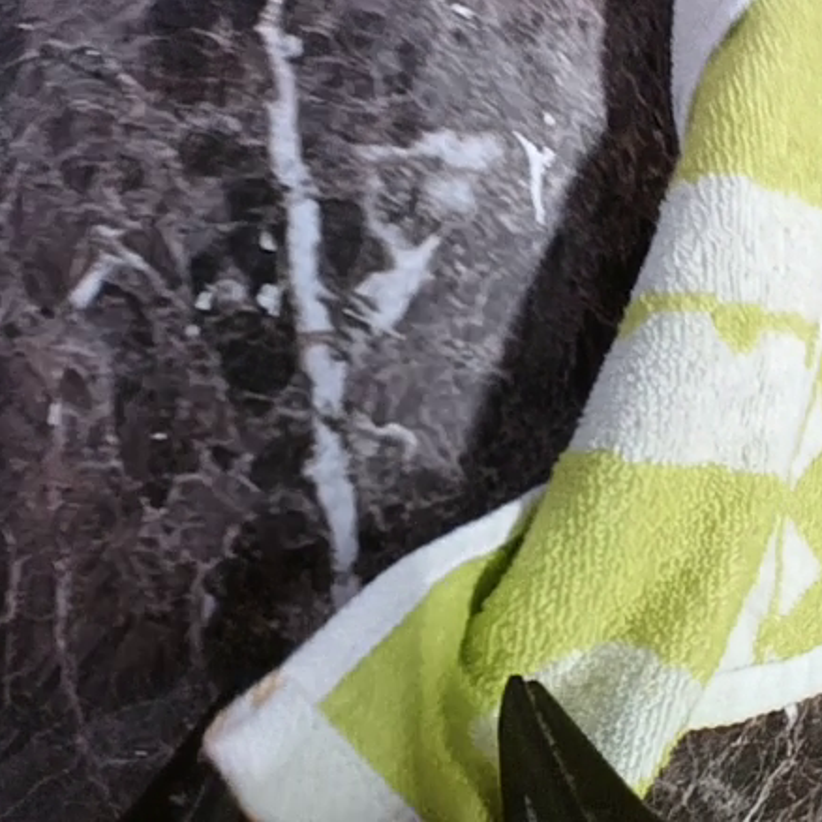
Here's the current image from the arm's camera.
What is the distance that the fingertips are from the towel @ (699,577)? Round it. Don't use digits.
six centimetres

